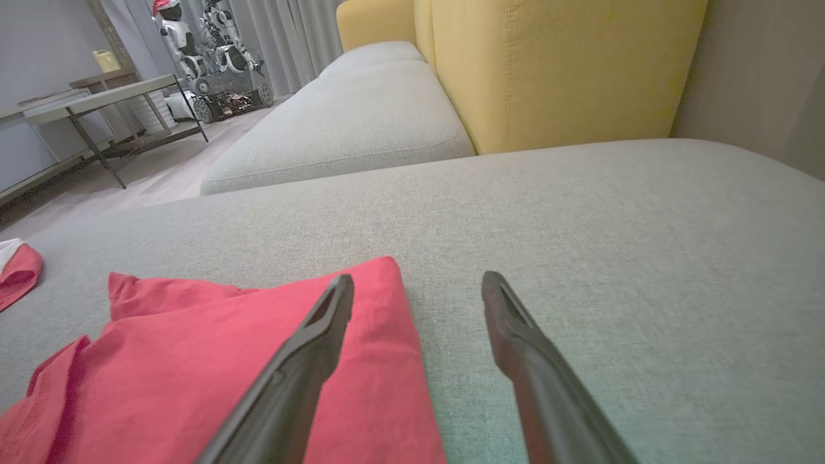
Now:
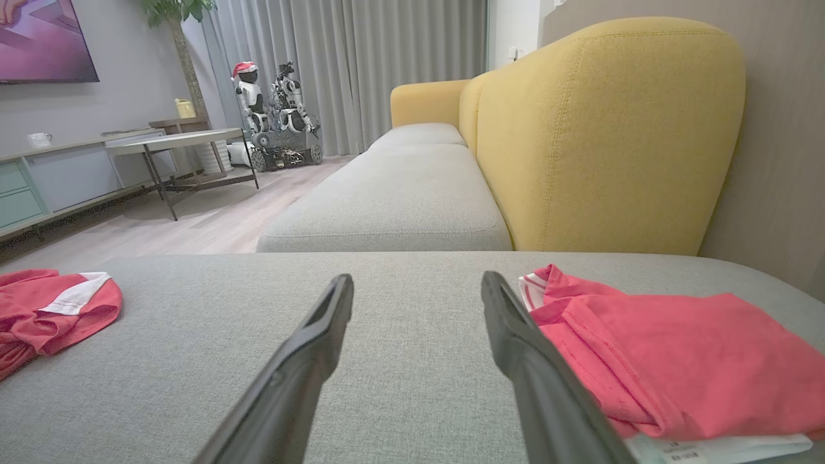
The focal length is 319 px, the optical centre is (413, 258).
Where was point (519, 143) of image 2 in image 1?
[472, 36]
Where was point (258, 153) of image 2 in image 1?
[201, 101]
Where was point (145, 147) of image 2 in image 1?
[69, 110]
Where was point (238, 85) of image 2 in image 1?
[162, 25]
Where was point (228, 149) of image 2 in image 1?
[167, 103]
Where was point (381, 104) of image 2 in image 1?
[328, 28]
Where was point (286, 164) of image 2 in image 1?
[234, 110]
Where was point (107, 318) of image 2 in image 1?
[26, 285]
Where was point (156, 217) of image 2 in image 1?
[103, 188]
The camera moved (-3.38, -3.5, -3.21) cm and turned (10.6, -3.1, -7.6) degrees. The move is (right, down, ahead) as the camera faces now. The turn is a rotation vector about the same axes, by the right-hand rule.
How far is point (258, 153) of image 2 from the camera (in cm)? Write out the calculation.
Match in image 1: (201, 101)
Lens distortion: small
Without the rotation = (201, 101) rotated by (-10.6, 3.1, 7.6) degrees = (256, 150)
Shift in y = 150 - 153 = -3 px, too small to triangulate
Depth by eye ≈ 313.5 cm
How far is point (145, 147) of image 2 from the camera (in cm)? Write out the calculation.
Match in image 1: (69, 110)
Lens distortion: too large to triangulate
Depth by eye ≈ 176.1 cm
